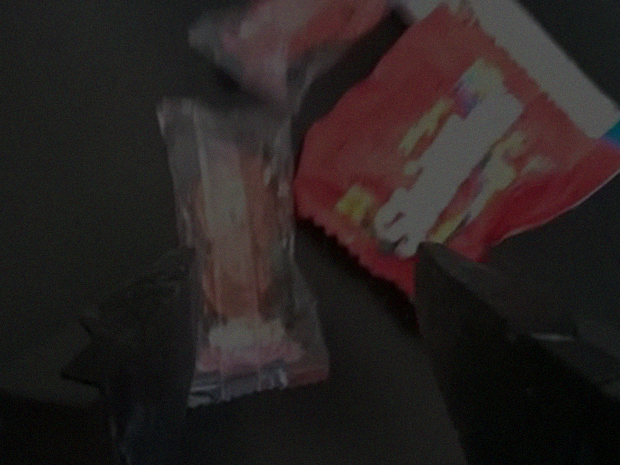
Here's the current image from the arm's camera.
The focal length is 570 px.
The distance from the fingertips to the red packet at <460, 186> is 2.5 inches.
